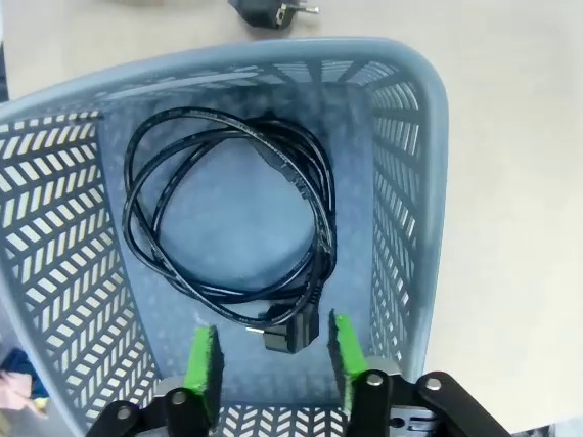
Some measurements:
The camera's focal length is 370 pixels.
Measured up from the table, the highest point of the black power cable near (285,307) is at 38 mm.
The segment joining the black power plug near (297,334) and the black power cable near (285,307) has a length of 24 mm.
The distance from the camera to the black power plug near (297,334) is 265 mm.
